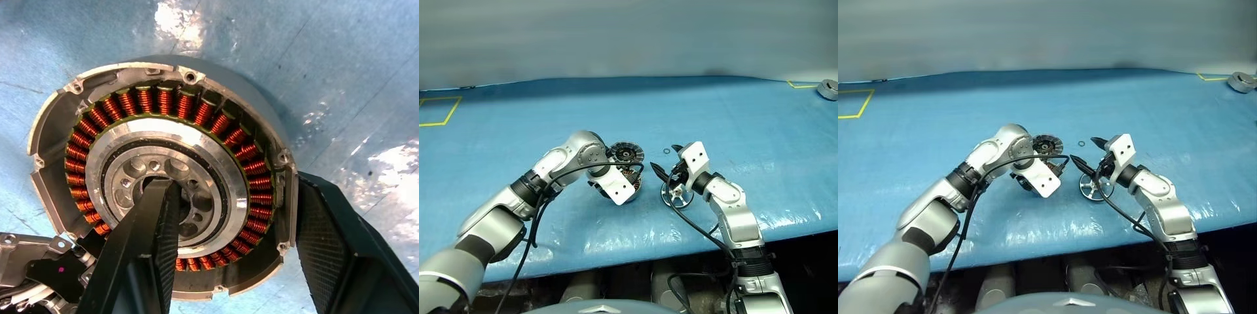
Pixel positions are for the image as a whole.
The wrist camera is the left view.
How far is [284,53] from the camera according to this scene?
0.10 meters

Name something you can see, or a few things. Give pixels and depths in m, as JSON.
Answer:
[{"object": "motor housing", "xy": [164, 177], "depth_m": 0.094}]

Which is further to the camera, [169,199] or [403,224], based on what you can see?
[403,224]

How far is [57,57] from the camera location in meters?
0.12

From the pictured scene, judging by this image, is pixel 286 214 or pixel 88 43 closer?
pixel 286 214

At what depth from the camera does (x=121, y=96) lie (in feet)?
0.28

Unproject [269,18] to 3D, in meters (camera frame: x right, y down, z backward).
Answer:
(0.022, -0.051, -0.095)

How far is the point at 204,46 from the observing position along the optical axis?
0.10 meters

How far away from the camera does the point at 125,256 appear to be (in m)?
0.06

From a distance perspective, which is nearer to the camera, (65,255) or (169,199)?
(169,199)

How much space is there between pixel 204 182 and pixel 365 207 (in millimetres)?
76

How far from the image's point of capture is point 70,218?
11.1 centimetres

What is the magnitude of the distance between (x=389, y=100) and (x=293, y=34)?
0.04 metres

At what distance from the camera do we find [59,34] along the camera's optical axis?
11.5 centimetres

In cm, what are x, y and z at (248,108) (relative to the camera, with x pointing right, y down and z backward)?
(1.2, -1.5, -8.1)

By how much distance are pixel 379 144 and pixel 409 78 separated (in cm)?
2.6

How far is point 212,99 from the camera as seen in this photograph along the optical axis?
0.08 meters

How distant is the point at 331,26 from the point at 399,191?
7.3cm
